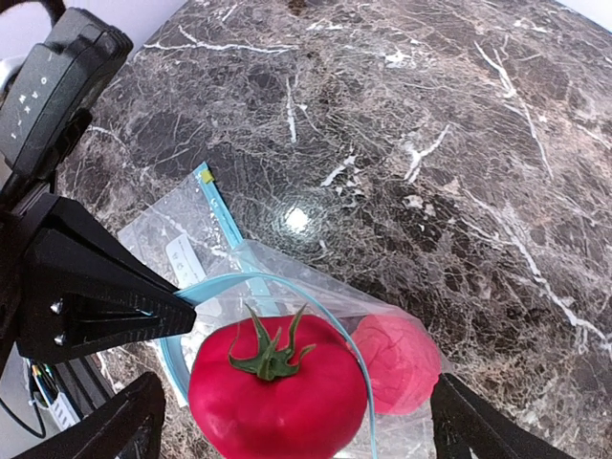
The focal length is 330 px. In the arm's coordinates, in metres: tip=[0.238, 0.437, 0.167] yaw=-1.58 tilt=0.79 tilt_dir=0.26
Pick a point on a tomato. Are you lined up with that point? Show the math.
Tomato: pixel (283, 397)
Spot straight below the gripper: (312, 387)
Offset right in the picture ≈ -0.009 m
Offset up in the picture ≈ -0.003 m
Picture right, in the arm's axes = (cos(yaw), sin(yaw)) = (cos(-1.58), sin(-1.58)) = (-0.009, -1.000)
Picture up, in the arm's axes = (-sin(yaw), cos(yaw)) = (1.000, -0.009)
Move = offset right × picture right + offset up × picture up = -0.009 × (-0.009, -1.000) + (-0.003) × (1.000, -0.009) = (-0.003, 0.009) m
Target = tip + move = (0.238, 0.437) + (-0.003, 0.009) = (0.235, 0.446) m
Distance to move = √((-0.003)² + 0.009²) = 0.009 m
Lined up (within 0.02 m)? 0.009 < 0.02, so yes
